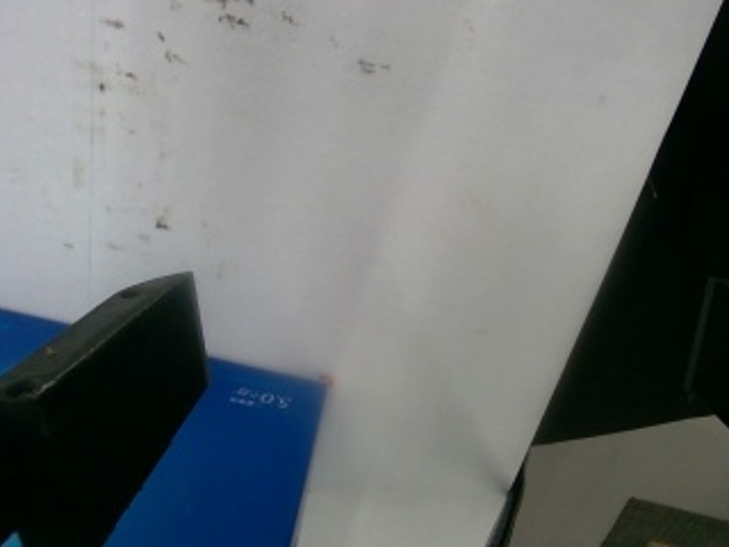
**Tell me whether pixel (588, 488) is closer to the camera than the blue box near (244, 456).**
no

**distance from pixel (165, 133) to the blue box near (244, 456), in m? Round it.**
0.17 metres

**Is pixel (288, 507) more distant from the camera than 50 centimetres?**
no

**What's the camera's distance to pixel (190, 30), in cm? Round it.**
25 centimetres

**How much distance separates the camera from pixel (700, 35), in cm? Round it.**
24 centimetres

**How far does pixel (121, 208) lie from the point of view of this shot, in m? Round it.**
0.29 metres

